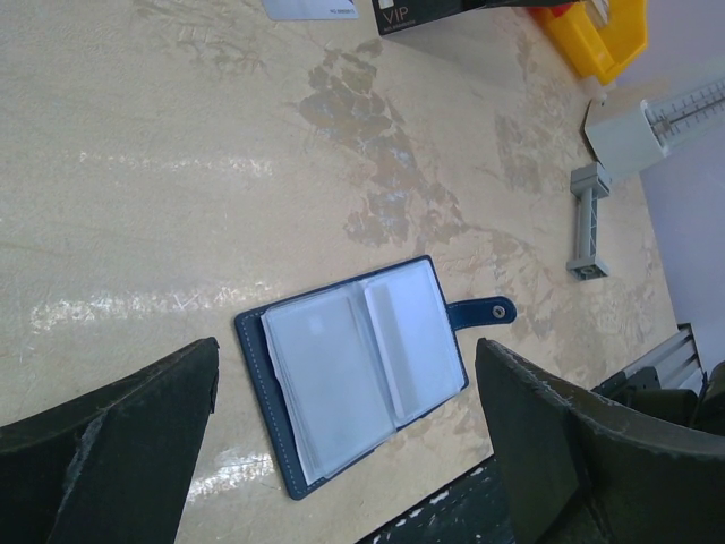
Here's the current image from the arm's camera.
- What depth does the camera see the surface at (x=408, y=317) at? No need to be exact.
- 295 millimeters
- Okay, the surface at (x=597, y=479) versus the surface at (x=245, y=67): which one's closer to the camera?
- the surface at (x=597, y=479)
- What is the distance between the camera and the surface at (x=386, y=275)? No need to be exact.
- 292 millimeters
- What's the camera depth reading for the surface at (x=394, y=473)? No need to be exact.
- 279 millimeters
